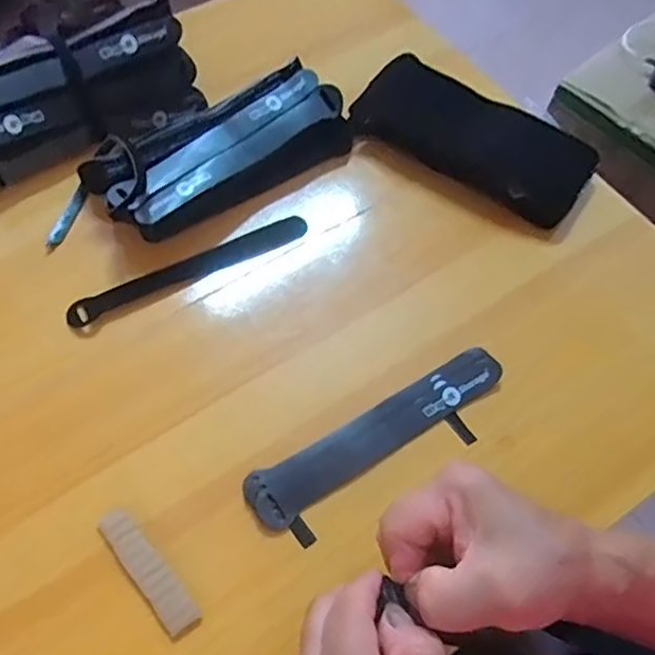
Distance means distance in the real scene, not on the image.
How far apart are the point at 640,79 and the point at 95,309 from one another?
3.562 ft

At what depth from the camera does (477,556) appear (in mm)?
243

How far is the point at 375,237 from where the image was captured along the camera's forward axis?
49.7 cm

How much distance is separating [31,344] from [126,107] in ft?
0.72

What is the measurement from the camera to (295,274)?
47.1 centimetres

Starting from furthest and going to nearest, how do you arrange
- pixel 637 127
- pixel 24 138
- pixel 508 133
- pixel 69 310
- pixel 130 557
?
pixel 637 127, pixel 508 133, pixel 24 138, pixel 69 310, pixel 130 557

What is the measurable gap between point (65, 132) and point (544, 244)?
399mm

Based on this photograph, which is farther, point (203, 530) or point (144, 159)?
point (144, 159)

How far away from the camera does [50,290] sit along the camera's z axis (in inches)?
17.41

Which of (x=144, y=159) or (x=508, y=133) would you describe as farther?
(x=508, y=133)

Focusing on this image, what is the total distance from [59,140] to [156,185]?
110mm

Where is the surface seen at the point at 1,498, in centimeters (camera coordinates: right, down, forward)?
(-21.0, 11.0, 35.7)

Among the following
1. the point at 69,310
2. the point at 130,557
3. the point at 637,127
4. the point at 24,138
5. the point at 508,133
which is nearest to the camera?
the point at 130,557

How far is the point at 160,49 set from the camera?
507mm

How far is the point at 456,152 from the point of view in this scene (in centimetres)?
53.7

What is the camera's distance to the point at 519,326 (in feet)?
1.53

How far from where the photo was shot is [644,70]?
1149 mm

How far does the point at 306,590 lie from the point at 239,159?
31.9cm

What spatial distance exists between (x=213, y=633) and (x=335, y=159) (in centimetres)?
38.8

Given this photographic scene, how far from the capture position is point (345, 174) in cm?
52.4

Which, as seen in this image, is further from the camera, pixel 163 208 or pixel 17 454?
pixel 163 208

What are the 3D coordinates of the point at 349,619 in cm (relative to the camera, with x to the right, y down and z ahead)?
(0.9, 12.6, 24.2)

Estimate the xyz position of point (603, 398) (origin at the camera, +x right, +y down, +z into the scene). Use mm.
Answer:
(199, 54, 445)
